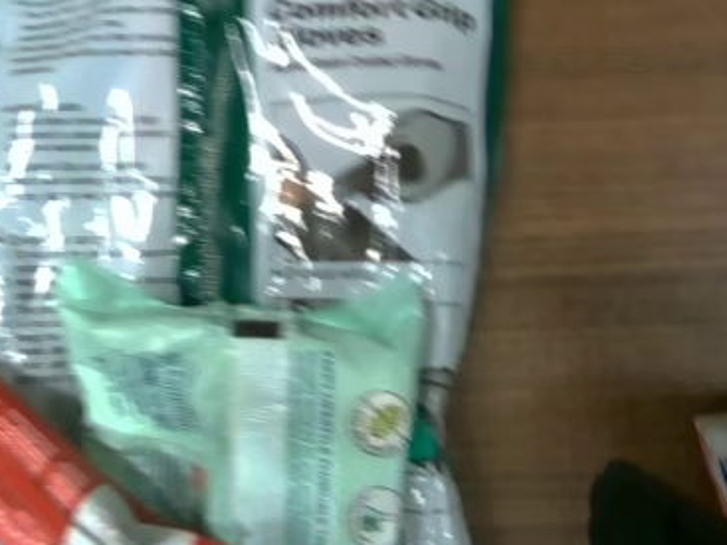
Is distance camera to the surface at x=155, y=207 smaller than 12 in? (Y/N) Y
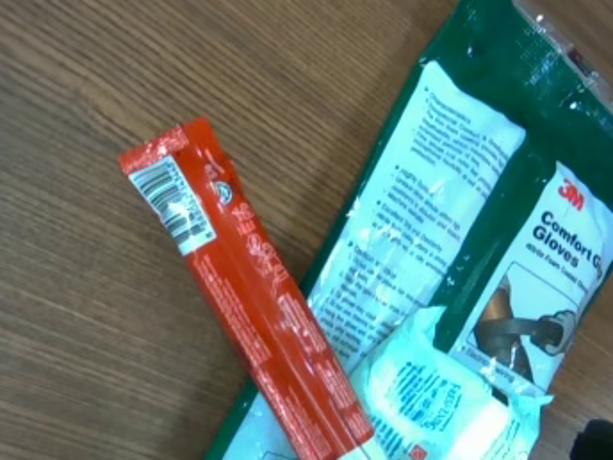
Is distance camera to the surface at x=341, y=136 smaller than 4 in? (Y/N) N
